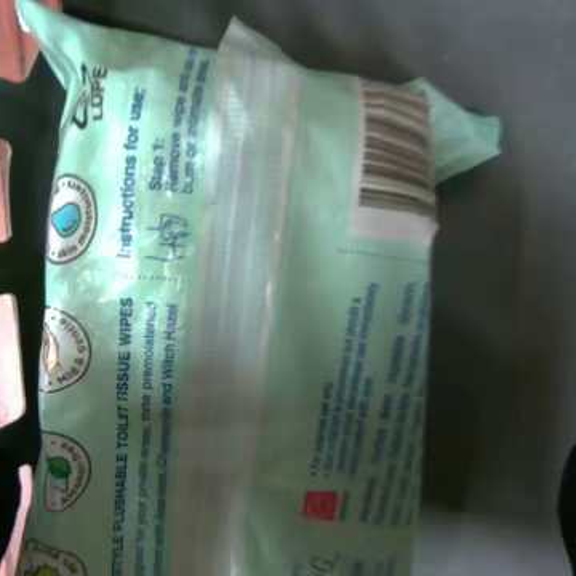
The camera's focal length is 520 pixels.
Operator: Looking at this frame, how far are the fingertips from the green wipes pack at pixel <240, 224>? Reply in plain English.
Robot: The green wipes pack at pixel <240, 224> is located 4.9 cm from the end effector's fingertips.
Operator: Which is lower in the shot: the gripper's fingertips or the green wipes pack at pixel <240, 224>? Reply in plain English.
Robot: In the shot, the gripper's fingertips appear lower than the green wipes pack at pixel <240, 224>.
